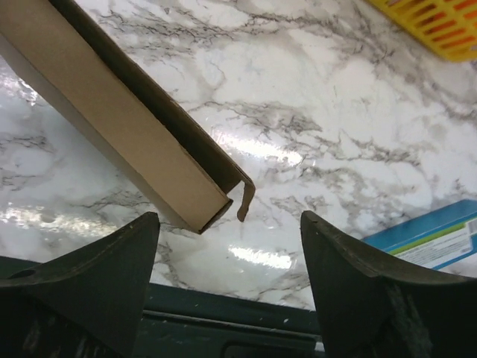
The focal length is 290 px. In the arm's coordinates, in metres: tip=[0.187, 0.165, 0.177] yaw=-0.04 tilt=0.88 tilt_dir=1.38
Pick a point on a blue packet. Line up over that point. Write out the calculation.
Blue packet: pixel (440, 239)
Going straight down, the gripper lands at: (220, 212)
Gap right in the picture ≈ 0.264 m
Gap up in the picture ≈ -0.049 m
Picture right, in the arm's axes = (cos(yaw), sin(yaw)) = (cos(-0.04), sin(-0.04)) = (0.999, -0.040)
Picture up, in the arm's axes = (-sin(yaw), cos(yaw)) = (0.040, 0.999)
Move = gap right × picture right + gap up × picture up = 0.264 × (0.999, -0.040) + (-0.049) × (0.040, 0.999) = (0.262, -0.060) m
New position = tip + move = (0.187, 0.165) + (0.262, -0.060) = (0.449, 0.105) m
Distance to move = √(0.262² + (-0.060)²) = 0.269 m
Lined up before moving (within 0.02 m)? 0.269 ≥ 0.02, so no
